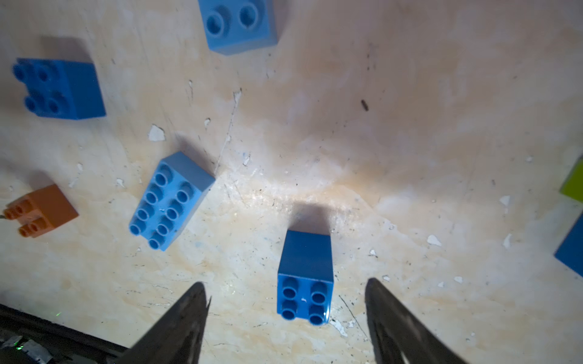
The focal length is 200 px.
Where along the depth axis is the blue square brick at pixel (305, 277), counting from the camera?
Its depth is about 115 millimetres.
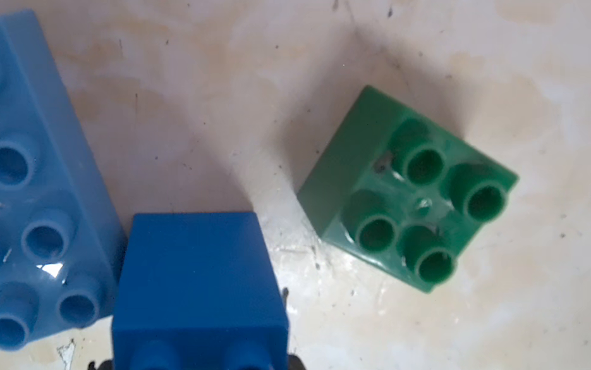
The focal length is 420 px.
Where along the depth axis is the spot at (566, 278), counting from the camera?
Its depth is about 142 millimetres.
